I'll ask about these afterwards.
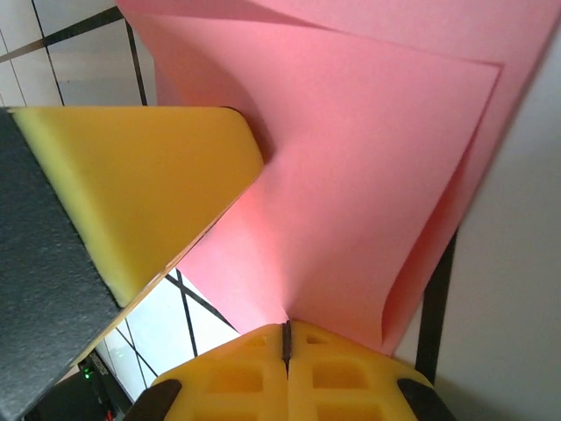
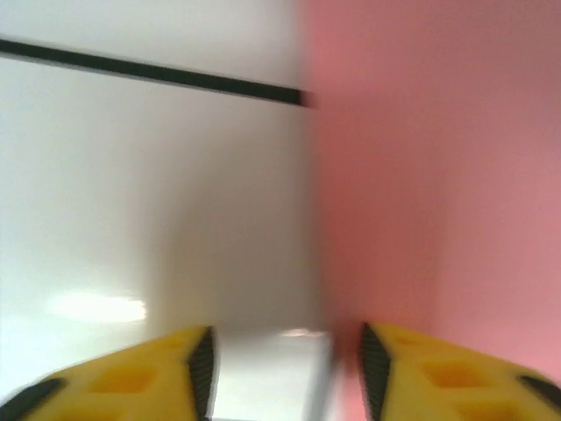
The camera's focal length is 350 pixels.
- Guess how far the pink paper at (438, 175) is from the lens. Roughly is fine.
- roughly 94 mm
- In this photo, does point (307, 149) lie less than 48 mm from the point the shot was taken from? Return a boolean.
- false
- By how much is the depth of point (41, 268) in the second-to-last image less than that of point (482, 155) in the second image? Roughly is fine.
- 42 mm
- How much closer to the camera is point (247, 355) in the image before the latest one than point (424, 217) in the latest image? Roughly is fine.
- 24 mm
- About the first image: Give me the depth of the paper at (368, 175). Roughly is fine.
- roughly 61 mm
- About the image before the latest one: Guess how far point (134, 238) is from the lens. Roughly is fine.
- roughly 55 mm
